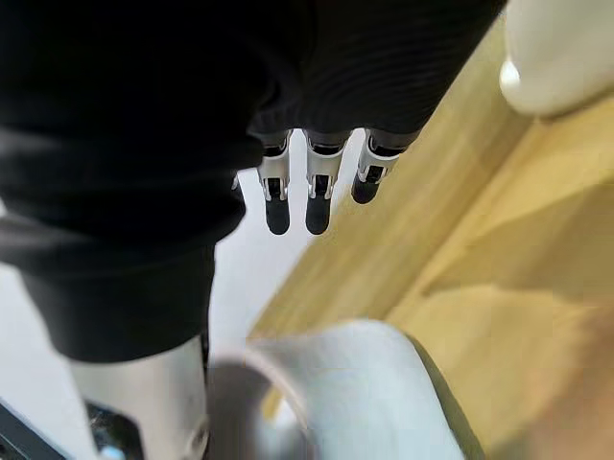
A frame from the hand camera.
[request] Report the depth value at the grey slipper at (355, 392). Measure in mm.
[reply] 102
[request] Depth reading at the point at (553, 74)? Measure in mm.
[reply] 125
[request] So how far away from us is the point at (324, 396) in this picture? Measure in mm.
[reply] 100
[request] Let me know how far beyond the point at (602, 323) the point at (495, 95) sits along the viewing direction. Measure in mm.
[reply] 51
